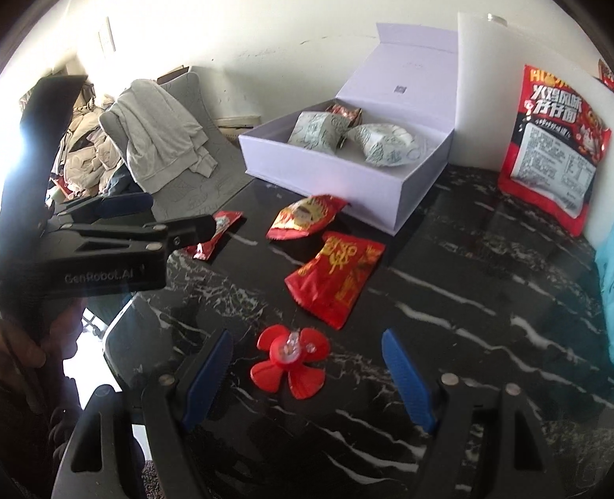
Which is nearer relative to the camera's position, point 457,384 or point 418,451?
point 457,384

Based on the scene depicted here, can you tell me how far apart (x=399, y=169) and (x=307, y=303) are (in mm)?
223

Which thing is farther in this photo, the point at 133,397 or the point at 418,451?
the point at 418,451

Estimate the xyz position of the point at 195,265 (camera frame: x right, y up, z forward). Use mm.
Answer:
(-110, -14, 221)

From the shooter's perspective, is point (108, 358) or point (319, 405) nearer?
point (319, 405)

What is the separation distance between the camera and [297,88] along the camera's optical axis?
67.1 centimetres

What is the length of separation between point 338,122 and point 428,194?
0.155 meters

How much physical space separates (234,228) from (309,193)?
0.090m

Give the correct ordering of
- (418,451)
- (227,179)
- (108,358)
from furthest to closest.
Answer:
(227,179) → (108,358) → (418,451)

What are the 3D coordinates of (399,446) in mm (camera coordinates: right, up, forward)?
(57, -119, 102)

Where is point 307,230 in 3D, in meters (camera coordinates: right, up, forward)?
(0.000, 0.015, 0.195)

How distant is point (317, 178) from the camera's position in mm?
240

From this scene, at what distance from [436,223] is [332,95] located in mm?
612

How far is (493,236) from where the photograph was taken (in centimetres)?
20.4

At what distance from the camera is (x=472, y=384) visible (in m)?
0.119

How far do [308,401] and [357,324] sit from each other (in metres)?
0.064

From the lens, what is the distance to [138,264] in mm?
83

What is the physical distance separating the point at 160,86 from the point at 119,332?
0.937 m

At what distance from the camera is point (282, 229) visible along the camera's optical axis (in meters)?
0.213

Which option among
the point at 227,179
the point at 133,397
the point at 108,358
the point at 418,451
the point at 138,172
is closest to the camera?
the point at 133,397

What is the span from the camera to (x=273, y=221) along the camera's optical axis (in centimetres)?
24.9

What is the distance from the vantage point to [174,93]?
26.73 inches

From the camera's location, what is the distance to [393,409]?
0.121 m
